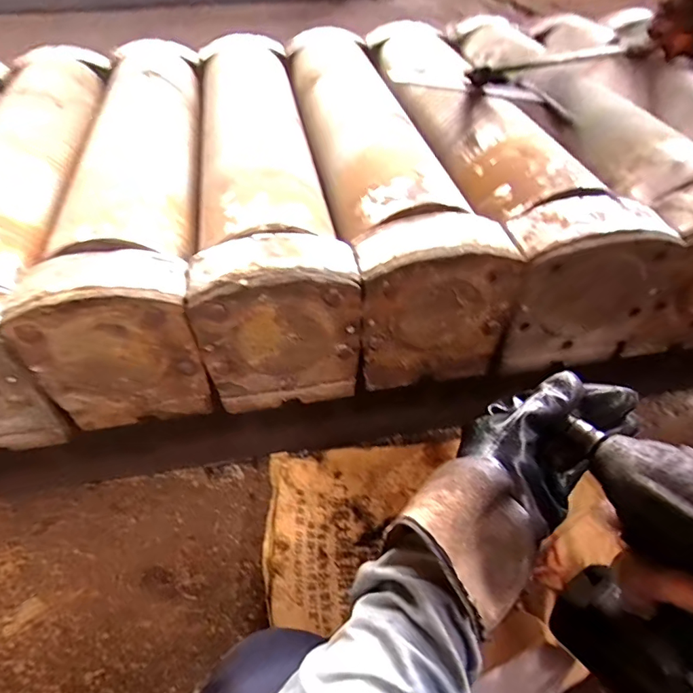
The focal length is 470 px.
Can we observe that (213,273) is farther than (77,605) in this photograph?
No

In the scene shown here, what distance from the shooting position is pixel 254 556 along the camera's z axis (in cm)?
82.6

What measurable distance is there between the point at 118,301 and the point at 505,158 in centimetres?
45.4

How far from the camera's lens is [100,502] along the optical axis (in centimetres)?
88.4

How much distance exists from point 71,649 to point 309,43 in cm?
111.3

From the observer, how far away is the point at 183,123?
736mm

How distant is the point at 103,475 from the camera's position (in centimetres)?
91.0

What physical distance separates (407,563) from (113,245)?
37.9 cm

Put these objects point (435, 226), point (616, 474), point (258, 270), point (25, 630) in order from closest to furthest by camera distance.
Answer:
1. point (616, 474)
2. point (258, 270)
3. point (435, 226)
4. point (25, 630)

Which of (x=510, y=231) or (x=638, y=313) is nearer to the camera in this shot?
(x=510, y=231)

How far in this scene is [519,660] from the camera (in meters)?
0.70

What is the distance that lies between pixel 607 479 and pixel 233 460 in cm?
75.5

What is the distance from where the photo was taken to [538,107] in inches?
30.09

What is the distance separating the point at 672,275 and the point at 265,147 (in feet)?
1.82

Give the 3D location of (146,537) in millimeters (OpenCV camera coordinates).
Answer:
(-372, 356, 846)

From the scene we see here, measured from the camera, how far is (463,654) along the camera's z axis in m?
0.29

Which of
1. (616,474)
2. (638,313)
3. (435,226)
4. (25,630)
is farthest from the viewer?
(25,630)

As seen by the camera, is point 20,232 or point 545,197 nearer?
point 20,232

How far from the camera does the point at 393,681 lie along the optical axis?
256 mm

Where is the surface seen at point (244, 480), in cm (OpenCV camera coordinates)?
(-20.6, 26.8, 92.4)

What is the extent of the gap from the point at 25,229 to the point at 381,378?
42.6 centimetres

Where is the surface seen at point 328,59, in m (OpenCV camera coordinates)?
(-0.034, -0.499, 0.853)

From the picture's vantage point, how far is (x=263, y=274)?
0.42 m
